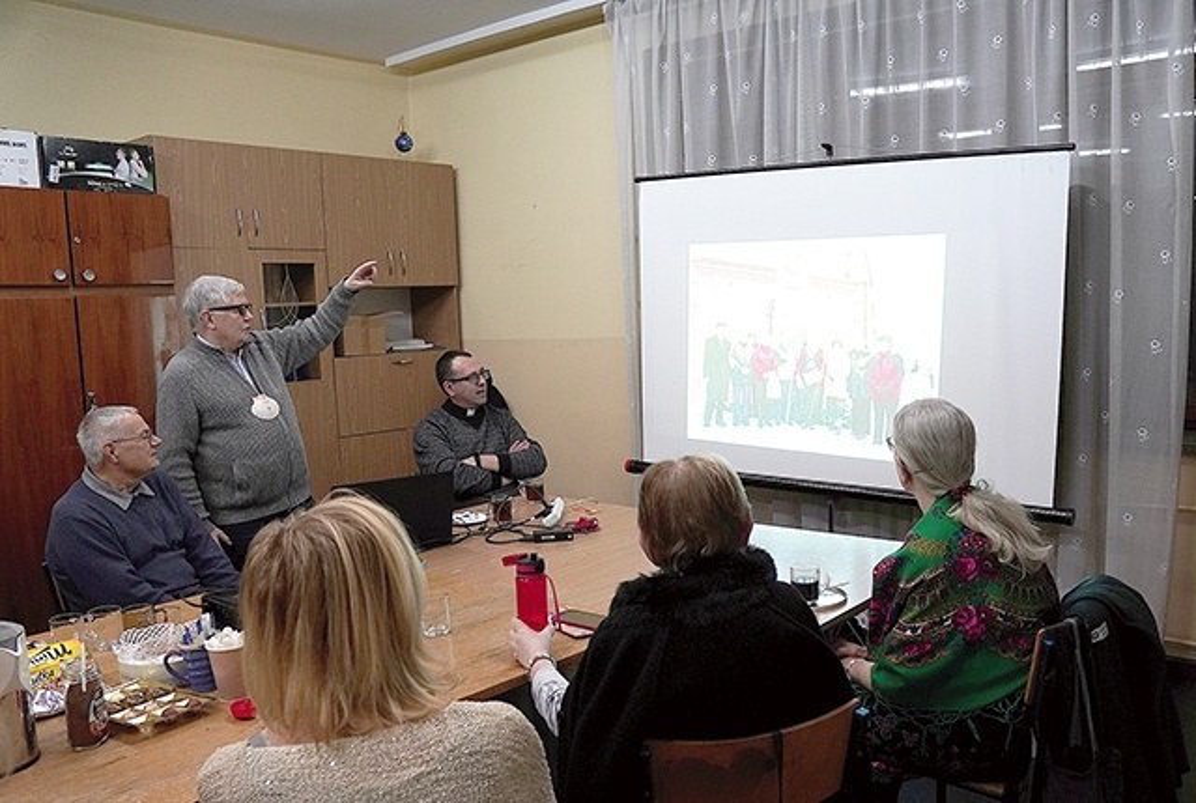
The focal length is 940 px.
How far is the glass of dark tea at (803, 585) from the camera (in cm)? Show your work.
Opposite edges: (810, 567), (810, 604)
Real size ≈ 9.1 cm
Apparent size = 604 - 567 = 37 px
Depth = focal length × real size / apparent size = 940 × 9.1 / 37 = 231.2 cm
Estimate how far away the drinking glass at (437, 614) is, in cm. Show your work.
Opposite edges: (436, 596), (436, 638)
Real size ≈ 9.5 cm
Apparent size = 638 - 596 = 42 px
Depth = focal length × real size / apparent size = 940 × 9.5 / 42 = 212.6 cm
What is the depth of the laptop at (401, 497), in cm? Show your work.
Opposite edges: (336, 487), (452, 478)
Real size ≈ 34.9 cm
Apparent size = √((452 - 336)² + (487 - 478)²) = 116 px
Depth = focal length × real size / apparent size = 940 × 34.9 / 116 = 282.8 cm
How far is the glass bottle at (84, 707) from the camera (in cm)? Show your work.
Opposite edges: (81, 653), (95, 747)
Real size ≈ 16.0 cm
Apparent size = √((95 - 81)² + (747 - 653)²) = 95 px
Depth = focal length × real size / apparent size = 940 × 16.0 / 95 = 158.3 cm
